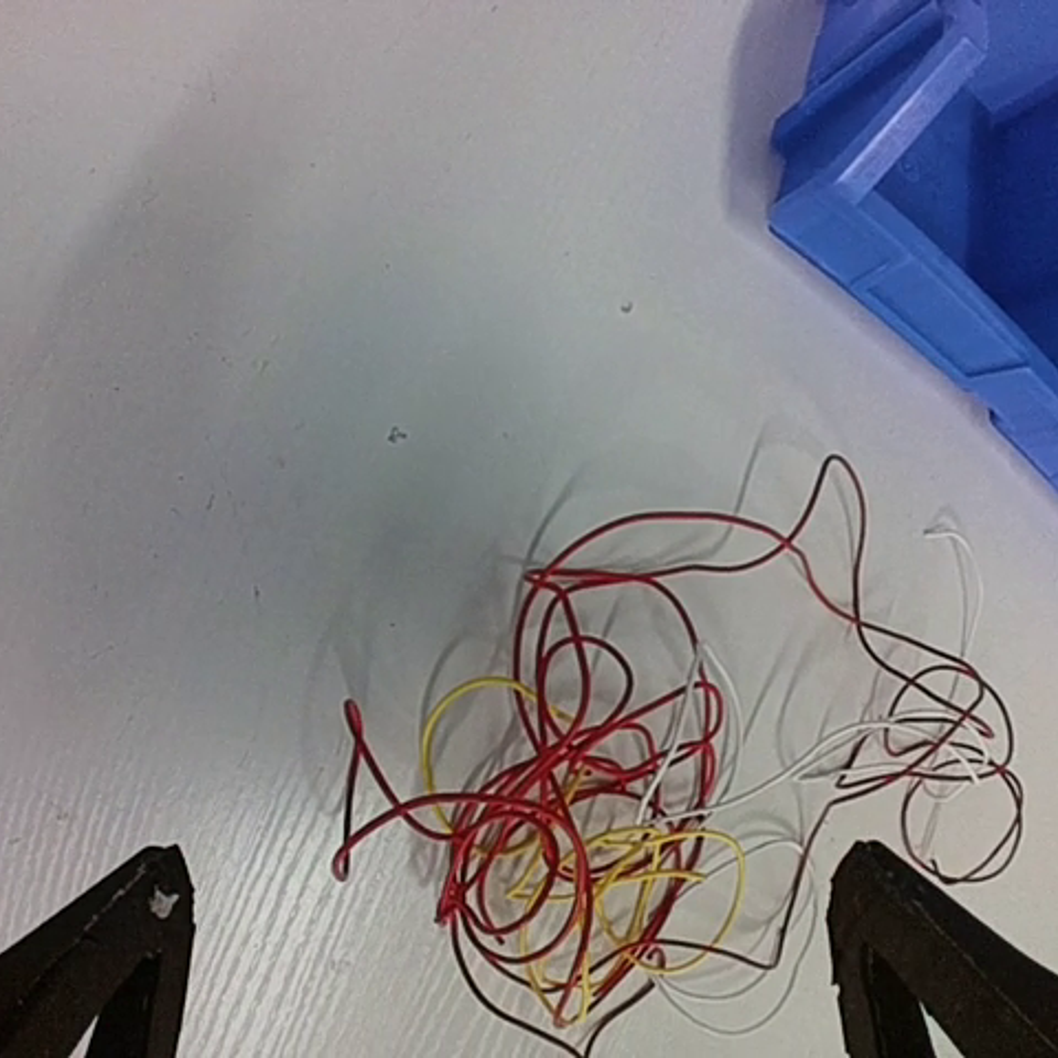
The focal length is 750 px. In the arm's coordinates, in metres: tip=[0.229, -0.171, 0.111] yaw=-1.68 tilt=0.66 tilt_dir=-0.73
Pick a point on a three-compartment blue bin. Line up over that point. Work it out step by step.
Three-compartment blue bin: at (1001, 177)
Going straight down, the gripper lands at: (343, 741)
Offset right in the picture: about 0.322 m
Offset up in the picture: about 0.254 m
Picture right, in the arm's axes = (cos(yaw), sin(yaw)) = (cos(-1.68), sin(-1.68)) = (-0.109, -0.994)
Picture up, in the arm's axes = (-sin(yaw), cos(yaw)) = (0.994, -0.109)
Move = offset right * picture right + offset up * picture up = 0.322 * (-0.109, -0.994) + 0.254 * (0.994, -0.109) = (0.217, -0.348) m
New position = tip + move = (0.229, -0.171) + (0.217, -0.348) = (0.446, -0.519) m
Length of the move = sqrt(0.217^2 + (-0.348)^2) = 0.410 m
Already lined up (within 0.02 m)? 0.410 >= 0.02, so no
